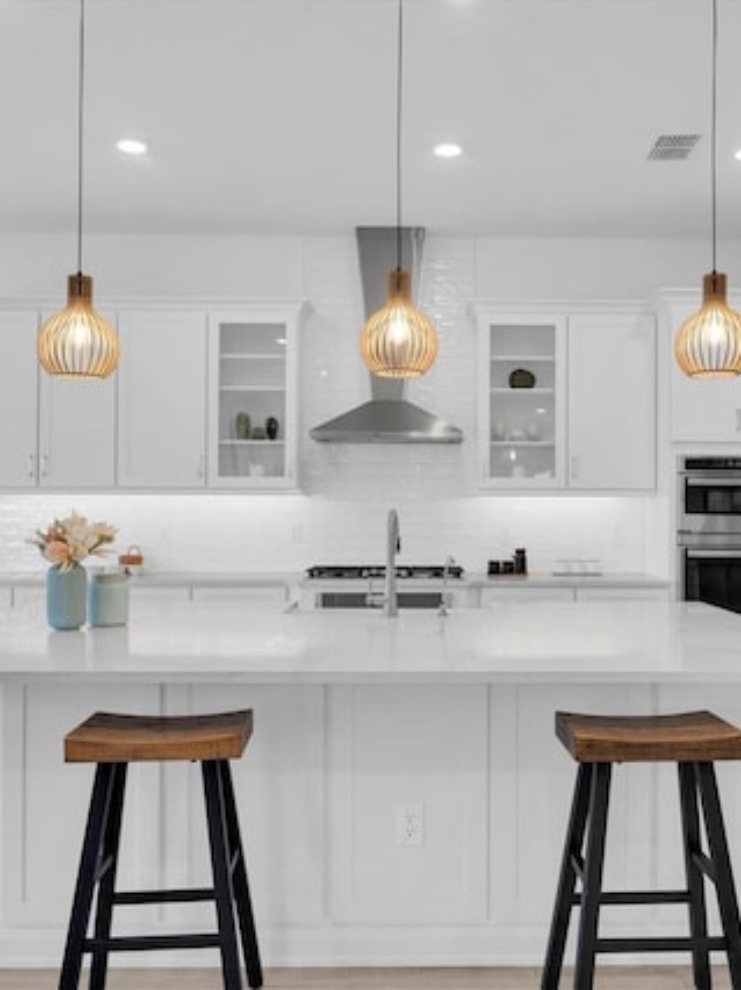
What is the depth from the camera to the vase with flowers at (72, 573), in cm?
284.6
